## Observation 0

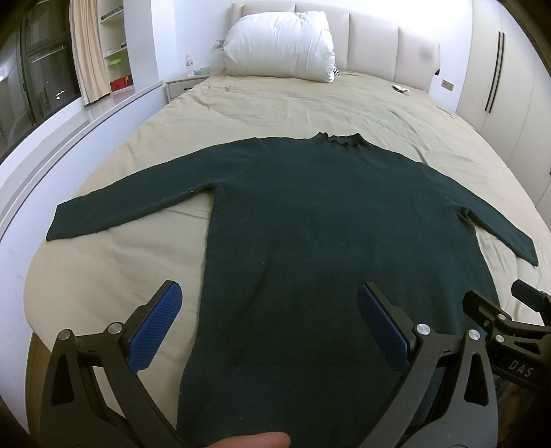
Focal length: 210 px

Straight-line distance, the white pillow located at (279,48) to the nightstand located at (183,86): 0.953 m.
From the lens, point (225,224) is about 0.295 m away.
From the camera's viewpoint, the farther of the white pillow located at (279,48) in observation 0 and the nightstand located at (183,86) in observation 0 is the nightstand.
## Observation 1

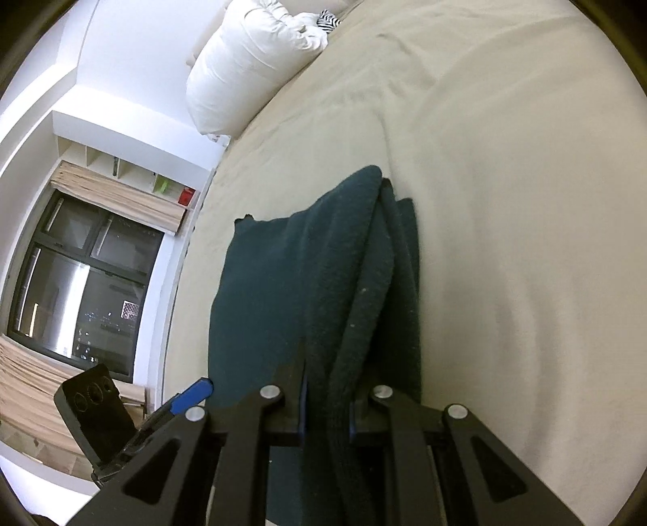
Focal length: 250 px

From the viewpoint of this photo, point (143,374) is 1.768 m away.
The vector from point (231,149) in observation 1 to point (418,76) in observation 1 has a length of 0.995 m.
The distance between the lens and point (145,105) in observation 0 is 1.252 m.
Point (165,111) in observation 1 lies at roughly 1.416 m from the camera.
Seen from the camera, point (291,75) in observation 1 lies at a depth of 0.720 m.
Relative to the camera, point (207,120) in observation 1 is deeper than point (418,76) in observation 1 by 0.643 m.
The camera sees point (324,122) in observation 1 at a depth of 0.344 m.
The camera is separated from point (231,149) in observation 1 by 0.971 m.
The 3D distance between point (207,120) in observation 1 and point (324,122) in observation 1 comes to 0.859 m.
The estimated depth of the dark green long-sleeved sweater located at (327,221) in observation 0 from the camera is 0.299 m.
